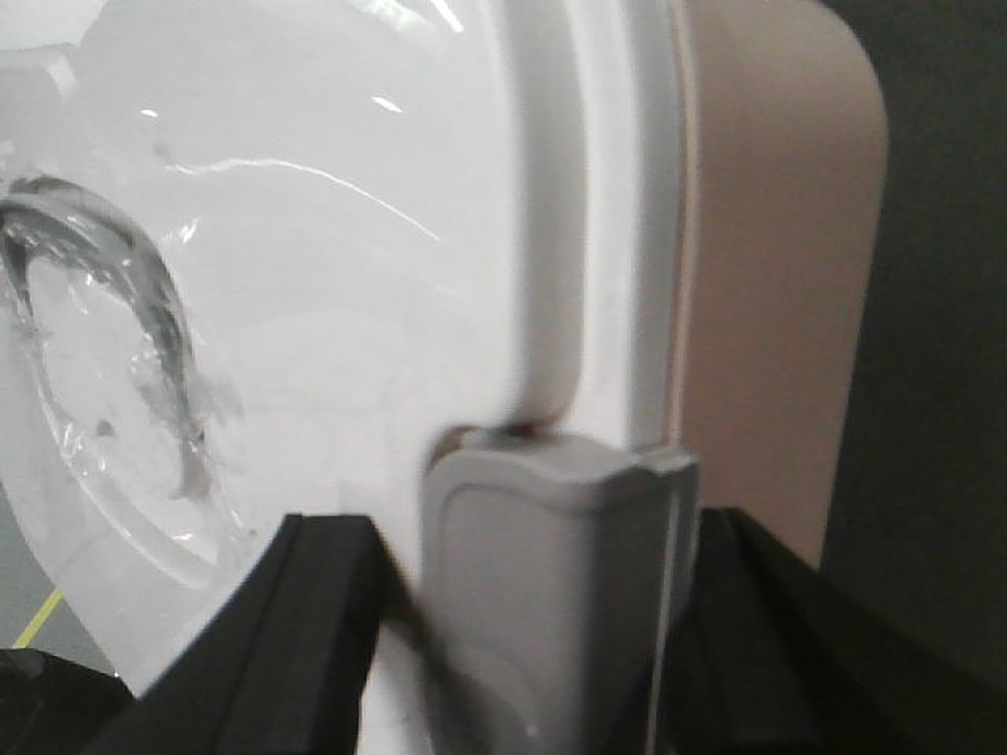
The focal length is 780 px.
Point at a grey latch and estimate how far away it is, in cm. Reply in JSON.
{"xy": [560, 535], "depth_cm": 8.0}
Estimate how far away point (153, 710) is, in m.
0.071
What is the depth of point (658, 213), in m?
0.080
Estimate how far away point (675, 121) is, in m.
0.079
